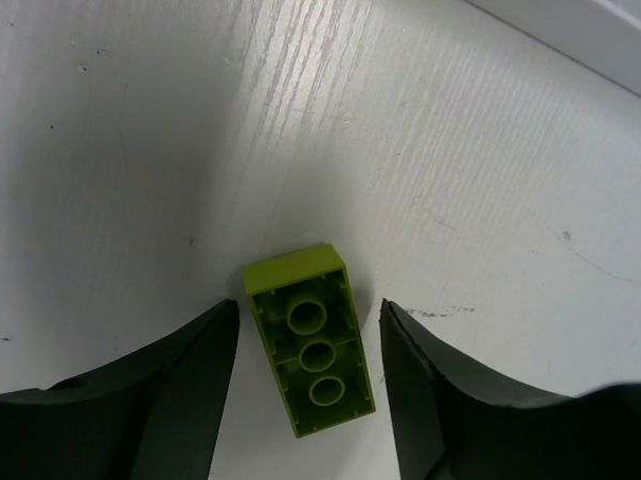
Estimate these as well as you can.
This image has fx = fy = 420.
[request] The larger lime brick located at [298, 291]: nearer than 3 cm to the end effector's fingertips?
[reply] yes
